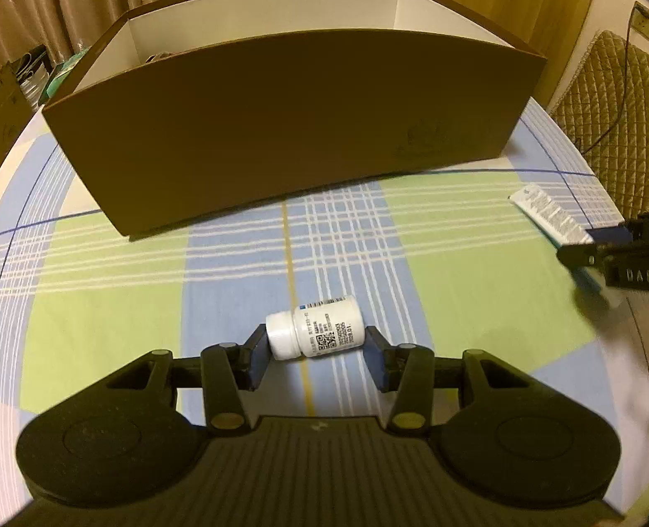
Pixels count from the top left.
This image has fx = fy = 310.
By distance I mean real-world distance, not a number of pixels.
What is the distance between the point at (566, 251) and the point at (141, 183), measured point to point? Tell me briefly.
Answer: 29.1 centimeters
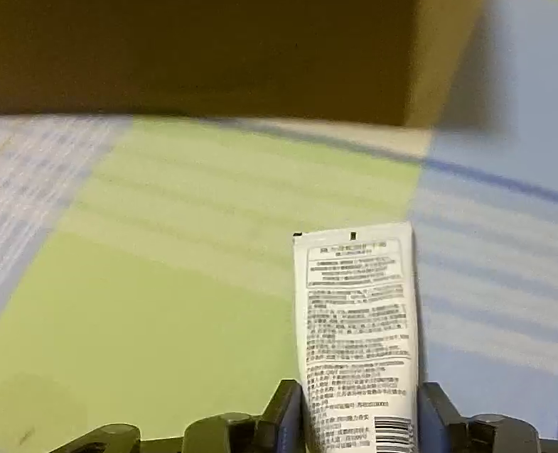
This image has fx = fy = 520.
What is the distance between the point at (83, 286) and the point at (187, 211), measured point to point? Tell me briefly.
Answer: 5.2 centimeters
